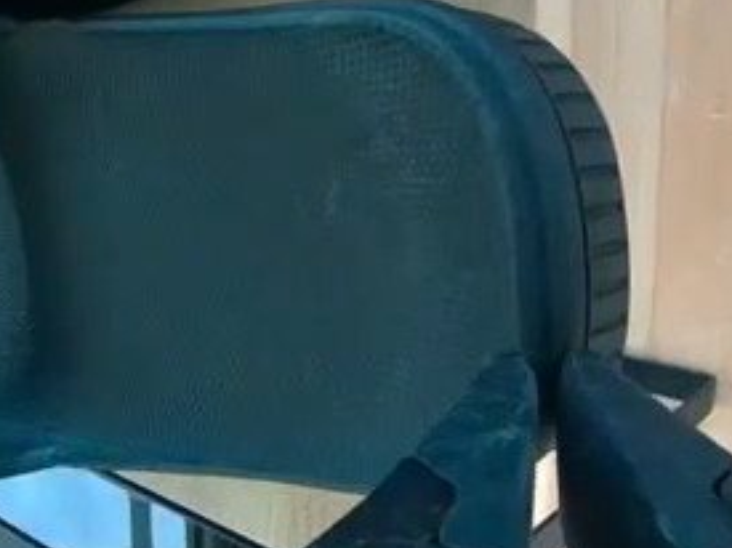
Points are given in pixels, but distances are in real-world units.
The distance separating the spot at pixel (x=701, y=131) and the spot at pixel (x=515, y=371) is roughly 18.1 cm.
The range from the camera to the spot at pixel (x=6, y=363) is 20.1 cm.
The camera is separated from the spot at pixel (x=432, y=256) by 14.0 cm.
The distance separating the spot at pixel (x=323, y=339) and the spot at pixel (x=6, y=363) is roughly 8.4 cm.
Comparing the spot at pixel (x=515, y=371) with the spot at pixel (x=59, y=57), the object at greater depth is the spot at pixel (x=59, y=57).
